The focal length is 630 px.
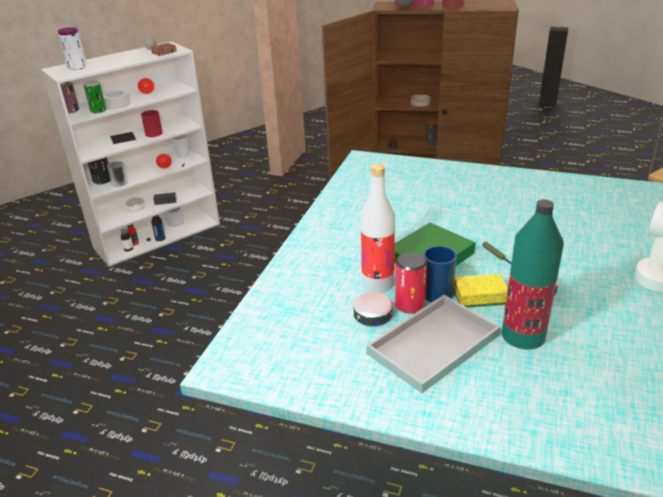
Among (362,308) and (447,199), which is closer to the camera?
(362,308)

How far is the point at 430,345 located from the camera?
1286mm

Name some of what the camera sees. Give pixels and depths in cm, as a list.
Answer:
- bottle (533,279): 117.5 cm
- mug (440,272): 135.7 cm
- tray (433,342): 129.2 cm
- can (373,309): 133.9 cm

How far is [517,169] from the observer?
76.35 inches

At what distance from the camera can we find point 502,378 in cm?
120.5

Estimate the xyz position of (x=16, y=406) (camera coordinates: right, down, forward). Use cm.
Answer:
(-109.7, 55.1, 220.5)

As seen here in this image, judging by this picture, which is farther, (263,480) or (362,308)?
(263,480)

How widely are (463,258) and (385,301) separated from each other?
28.0 cm

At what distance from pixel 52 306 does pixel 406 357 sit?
194.9 centimetres

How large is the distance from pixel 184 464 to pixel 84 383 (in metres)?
0.568

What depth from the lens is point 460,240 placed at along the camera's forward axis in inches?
61.07

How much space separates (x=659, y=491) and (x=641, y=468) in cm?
4.5

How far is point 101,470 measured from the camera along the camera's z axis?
6.446ft

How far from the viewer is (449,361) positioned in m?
1.214

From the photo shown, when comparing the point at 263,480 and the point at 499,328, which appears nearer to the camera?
the point at 499,328

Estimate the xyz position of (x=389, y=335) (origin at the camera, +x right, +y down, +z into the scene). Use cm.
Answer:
(11.8, 17.9, 129.5)

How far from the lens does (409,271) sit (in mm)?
1312

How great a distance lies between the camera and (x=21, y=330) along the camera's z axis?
8.380ft
